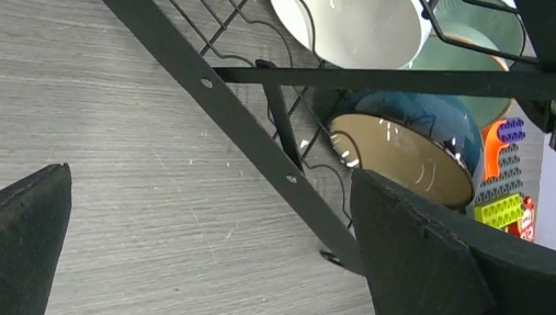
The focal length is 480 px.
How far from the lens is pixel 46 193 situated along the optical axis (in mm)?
121

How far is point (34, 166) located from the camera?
27.0cm

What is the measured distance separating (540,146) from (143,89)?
0.663 m

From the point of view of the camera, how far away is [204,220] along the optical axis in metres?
0.360

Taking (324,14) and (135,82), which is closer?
(135,82)

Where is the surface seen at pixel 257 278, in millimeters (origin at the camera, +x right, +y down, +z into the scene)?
(-19, 100, 405)

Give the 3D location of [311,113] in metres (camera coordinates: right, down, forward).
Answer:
(0.028, -0.039, 0.421)

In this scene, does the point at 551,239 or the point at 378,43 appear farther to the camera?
the point at 551,239

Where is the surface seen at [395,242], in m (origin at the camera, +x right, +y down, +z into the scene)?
(0.027, 0.020, 0.118)

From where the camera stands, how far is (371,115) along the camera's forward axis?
0.387m

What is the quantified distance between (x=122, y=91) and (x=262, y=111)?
0.392 feet

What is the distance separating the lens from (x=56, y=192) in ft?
0.424

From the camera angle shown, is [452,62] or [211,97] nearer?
[211,97]

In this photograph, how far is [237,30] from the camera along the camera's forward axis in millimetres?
356

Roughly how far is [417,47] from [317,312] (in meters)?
0.264

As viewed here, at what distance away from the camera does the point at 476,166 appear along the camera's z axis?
1.266 ft

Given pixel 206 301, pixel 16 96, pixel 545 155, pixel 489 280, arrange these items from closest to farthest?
pixel 489 280, pixel 16 96, pixel 206 301, pixel 545 155

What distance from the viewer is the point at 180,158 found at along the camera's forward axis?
1.112 ft

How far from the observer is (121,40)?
0.973 feet

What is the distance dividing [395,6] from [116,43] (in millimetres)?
184

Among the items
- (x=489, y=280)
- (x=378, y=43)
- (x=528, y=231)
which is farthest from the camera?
(x=528, y=231)
